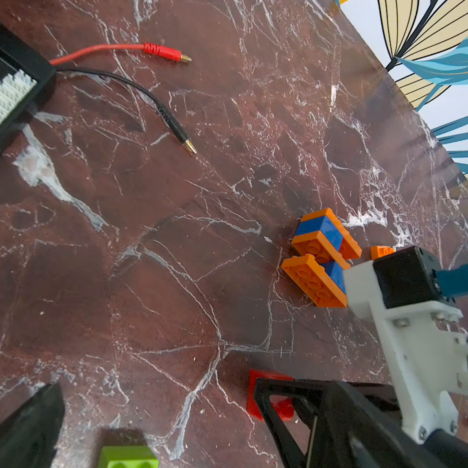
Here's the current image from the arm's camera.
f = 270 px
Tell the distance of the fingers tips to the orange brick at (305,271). Approximately 197 millimetres
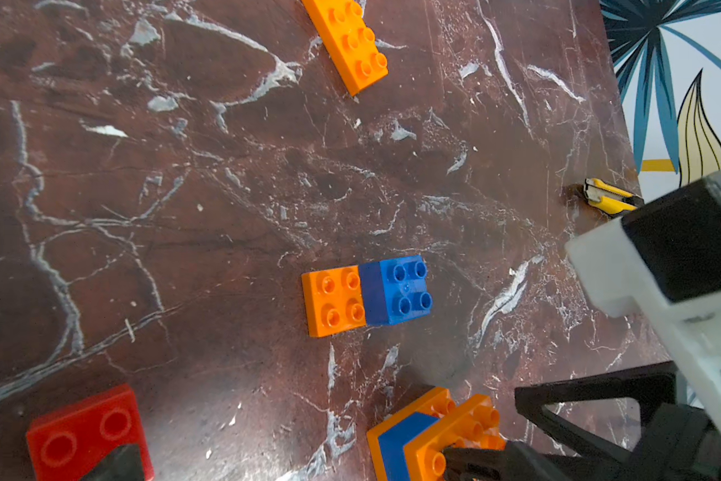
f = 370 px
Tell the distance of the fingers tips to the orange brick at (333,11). Approximately 224 millimetres
